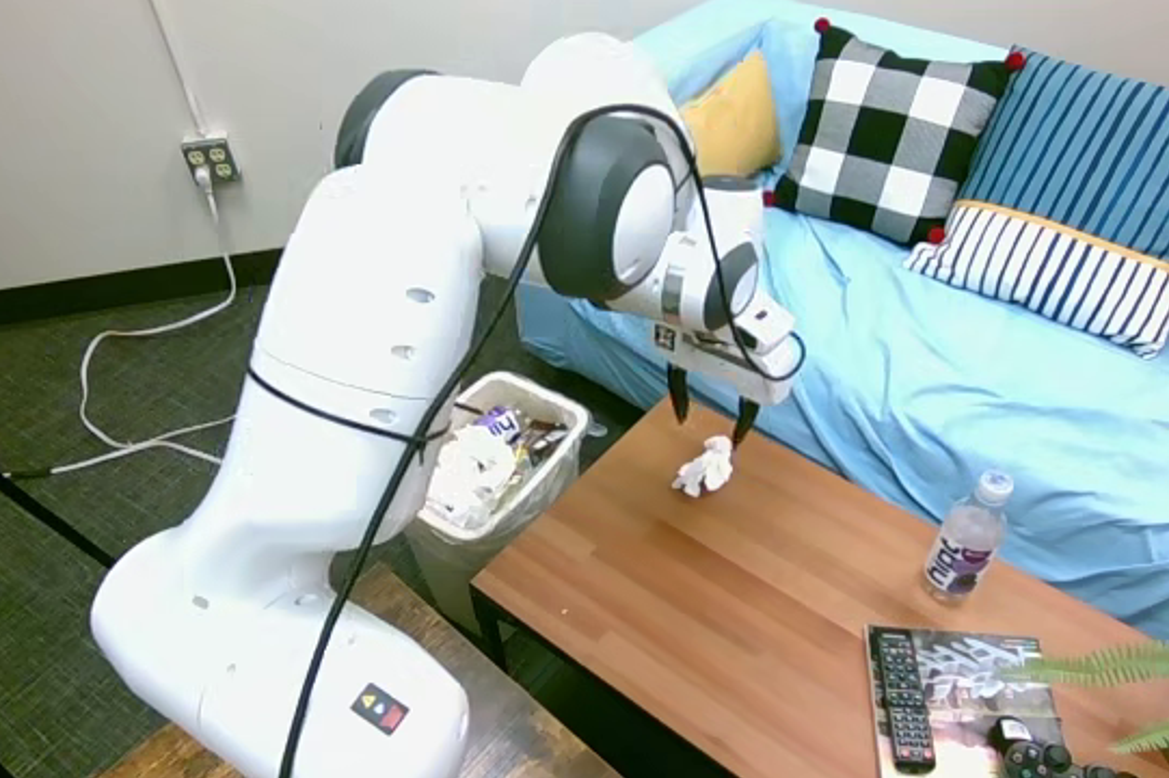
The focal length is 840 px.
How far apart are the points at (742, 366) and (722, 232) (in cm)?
19.4
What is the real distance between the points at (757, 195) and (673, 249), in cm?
11.8
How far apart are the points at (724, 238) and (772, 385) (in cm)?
20.0
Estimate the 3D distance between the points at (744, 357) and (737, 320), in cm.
5.8
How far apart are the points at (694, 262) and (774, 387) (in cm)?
20.9
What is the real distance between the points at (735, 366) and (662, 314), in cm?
16.6
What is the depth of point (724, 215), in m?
0.853
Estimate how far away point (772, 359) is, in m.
0.947
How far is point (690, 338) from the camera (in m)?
1.028
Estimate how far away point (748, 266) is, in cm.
84.3
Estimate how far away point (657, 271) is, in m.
0.843
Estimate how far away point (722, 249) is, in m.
0.833
